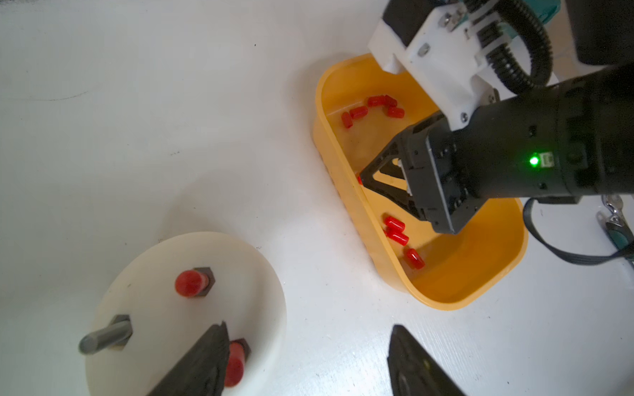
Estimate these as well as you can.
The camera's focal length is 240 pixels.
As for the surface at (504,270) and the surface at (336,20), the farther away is the surface at (336,20).
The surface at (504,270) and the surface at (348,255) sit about 14.6 centimetres from each other.
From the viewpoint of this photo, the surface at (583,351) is 30.4 centimetres away.
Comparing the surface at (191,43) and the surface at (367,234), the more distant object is the surface at (191,43).
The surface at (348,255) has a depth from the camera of 26.2 centimetres.
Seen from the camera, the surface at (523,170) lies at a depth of 14.8 centimetres.
